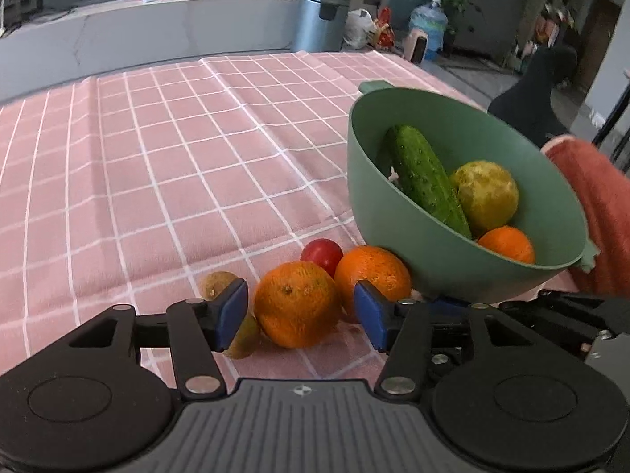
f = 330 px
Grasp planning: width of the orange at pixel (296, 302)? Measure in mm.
44 mm
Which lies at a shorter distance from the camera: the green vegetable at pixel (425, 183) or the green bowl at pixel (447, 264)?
The green bowl
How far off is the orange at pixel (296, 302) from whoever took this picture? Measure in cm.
15.7 cm
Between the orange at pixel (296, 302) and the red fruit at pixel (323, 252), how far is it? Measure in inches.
2.1 in
